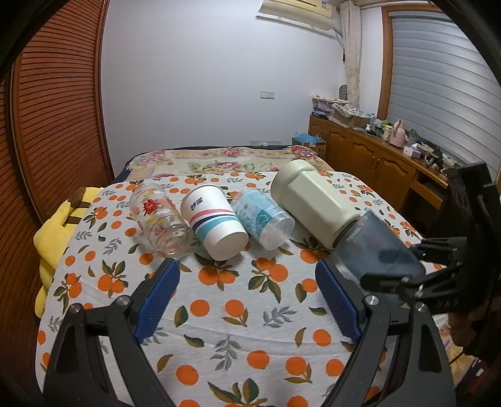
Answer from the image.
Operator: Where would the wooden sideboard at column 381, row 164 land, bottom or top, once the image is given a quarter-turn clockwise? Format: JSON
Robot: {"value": "bottom"}
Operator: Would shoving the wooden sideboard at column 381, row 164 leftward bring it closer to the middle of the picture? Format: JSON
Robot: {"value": "yes"}
